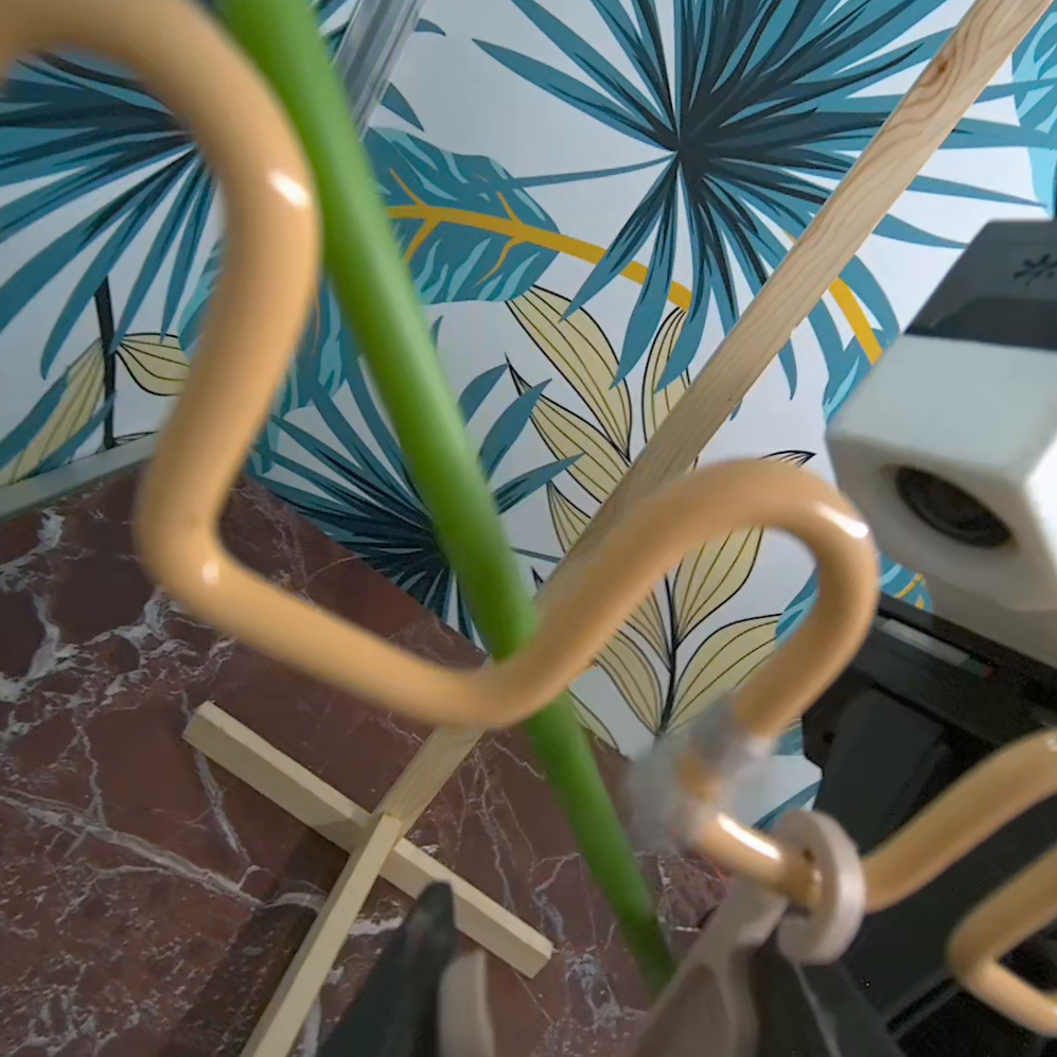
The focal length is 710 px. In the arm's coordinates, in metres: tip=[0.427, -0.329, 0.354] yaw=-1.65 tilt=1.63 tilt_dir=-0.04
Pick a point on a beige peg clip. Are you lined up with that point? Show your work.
Beige peg clip: at (685, 1016)
Where the gripper would land if it went straight down: (600, 907)
Offset right in the image ≈ 0.008 m
Offset up in the image ≈ -0.013 m
Image right, in the arm's axes = (cos(yaw), sin(yaw)) = (cos(-1.65), sin(-1.65)) = (-0.079, -0.997)
Image up, in the arm's axes = (-sin(yaw), cos(yaw)) = (0.997, -0.079)
Move = offset right · image right + offset up · image up = 0.008 · (-0.079, -0.997) + (-0.013) · (0.997, -0.079) = (-0.014, -0.007) m
Goal = tip + move = (0.427, -0.329) + (-0.014, -0.007) = (0.413, -0.336) m
Length of the move = √((-0.014)² + (-0.007)²) = 0.016 m
Lined up (within 0.02 m)? 0.016 < 0.02, so yes
